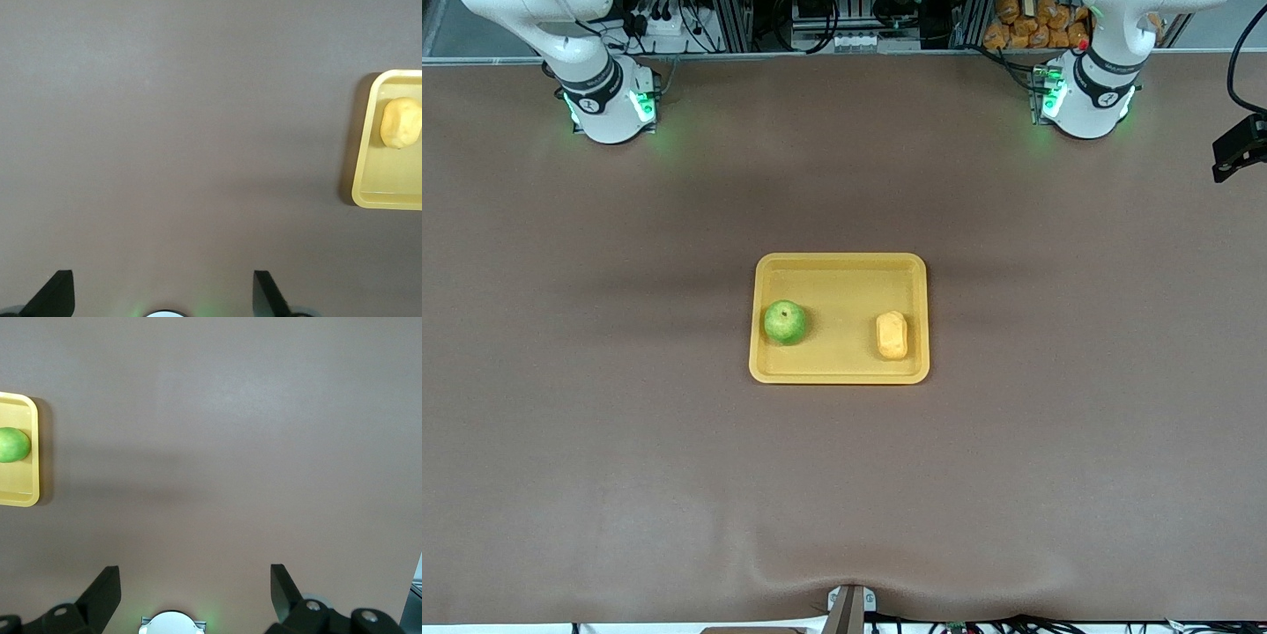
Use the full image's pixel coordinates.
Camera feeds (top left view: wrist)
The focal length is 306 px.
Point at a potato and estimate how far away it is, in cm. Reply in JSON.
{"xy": [401, 123], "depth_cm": 54.4}
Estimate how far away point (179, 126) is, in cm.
60.7
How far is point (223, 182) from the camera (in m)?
0.63
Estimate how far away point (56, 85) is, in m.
0.60
